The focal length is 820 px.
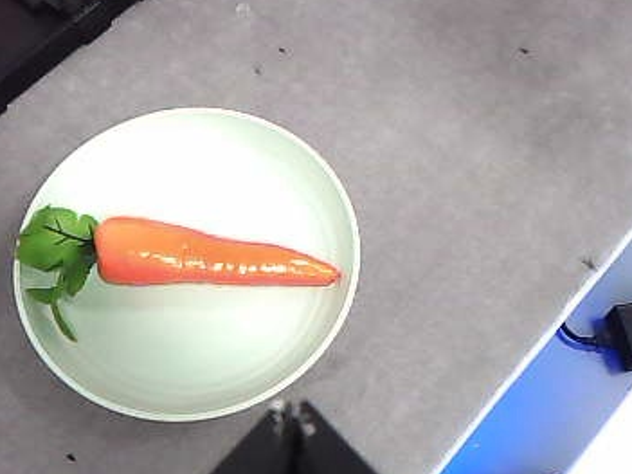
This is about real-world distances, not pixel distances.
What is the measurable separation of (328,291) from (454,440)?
11.0cm

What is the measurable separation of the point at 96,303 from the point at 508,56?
0.320m

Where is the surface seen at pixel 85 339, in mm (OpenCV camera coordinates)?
(-134, 60, 470)

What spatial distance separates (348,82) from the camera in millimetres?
559

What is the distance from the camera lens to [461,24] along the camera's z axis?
0.581 metres

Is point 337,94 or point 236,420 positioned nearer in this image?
point 236,420

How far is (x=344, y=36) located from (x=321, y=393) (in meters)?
0.257

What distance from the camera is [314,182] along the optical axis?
0.499 m

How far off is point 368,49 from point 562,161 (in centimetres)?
15.2

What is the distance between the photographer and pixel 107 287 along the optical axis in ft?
1.594

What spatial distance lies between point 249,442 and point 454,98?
1.535ft

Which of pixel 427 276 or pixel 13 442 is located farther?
pixel 427 276

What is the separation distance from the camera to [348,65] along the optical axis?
56.5cm

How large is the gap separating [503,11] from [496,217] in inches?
6.49

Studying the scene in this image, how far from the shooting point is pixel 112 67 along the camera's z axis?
0.566 meters

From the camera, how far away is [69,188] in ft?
1.627

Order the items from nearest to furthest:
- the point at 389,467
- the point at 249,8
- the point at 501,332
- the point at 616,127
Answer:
the point at 389,467
the point at 501,332
the point at 616,127
the point at 249,8

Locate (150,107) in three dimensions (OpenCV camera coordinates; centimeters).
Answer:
(-11.2, -8.7, 55.2)

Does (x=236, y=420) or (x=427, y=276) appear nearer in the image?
(x=236, y=420)

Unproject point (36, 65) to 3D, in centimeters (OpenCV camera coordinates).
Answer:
(-18.9, -11.6, 55.3)

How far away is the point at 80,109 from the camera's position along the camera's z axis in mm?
551

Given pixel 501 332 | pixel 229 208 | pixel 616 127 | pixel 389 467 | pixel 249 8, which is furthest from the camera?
pixel 249 8

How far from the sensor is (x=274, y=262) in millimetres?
475
